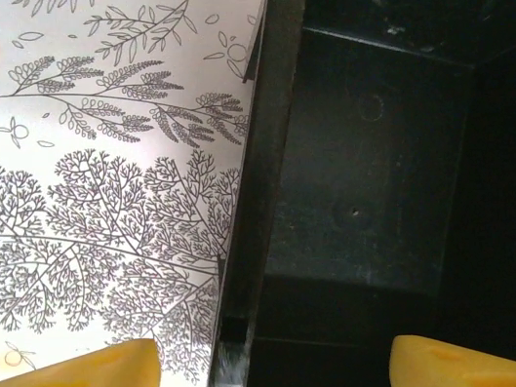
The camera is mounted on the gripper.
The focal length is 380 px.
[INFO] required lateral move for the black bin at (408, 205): right
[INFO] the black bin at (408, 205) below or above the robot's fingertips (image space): above
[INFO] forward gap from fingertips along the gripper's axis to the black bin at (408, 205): 0.098 metres
